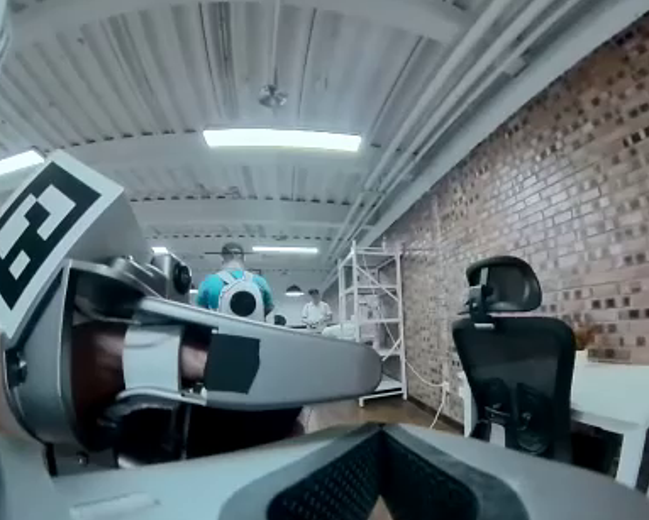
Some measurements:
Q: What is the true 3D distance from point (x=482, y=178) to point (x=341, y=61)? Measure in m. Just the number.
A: 1.42
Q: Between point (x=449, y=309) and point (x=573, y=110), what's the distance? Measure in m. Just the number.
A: 1.74
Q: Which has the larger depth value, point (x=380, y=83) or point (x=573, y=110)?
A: point (x=380, y=83)
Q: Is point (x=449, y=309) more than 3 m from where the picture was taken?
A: no
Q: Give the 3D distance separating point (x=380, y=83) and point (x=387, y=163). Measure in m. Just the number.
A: 0.85
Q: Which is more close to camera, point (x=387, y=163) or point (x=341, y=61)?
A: point (x=341, y=61)
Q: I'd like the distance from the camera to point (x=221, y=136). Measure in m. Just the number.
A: 1.86
